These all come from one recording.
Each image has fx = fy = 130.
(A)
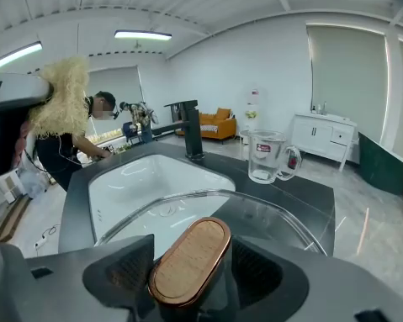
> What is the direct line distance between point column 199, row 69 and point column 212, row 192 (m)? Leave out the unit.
3.98
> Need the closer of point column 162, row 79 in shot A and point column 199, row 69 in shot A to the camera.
point column 199, row 69 in shot A
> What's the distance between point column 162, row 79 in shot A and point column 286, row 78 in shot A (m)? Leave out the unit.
3.61
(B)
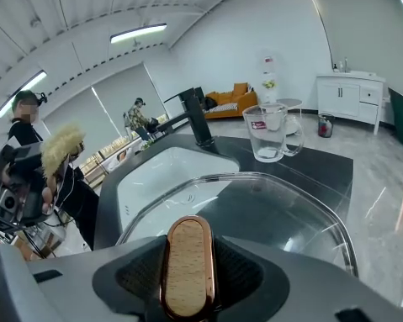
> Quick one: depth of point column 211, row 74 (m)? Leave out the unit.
3.23
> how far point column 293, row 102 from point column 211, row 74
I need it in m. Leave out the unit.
2.53
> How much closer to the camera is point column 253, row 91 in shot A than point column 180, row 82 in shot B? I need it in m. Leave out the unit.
1.64
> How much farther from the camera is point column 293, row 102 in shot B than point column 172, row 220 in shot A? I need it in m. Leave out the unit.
1.32
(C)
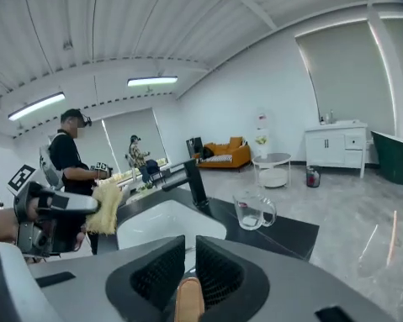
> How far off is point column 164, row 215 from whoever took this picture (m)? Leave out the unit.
0.55
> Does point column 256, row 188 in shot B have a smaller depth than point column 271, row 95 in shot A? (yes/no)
Yes
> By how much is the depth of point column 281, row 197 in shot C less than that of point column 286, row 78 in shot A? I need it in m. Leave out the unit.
0.51
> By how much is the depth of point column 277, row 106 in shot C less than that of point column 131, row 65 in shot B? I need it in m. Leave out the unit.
0.67
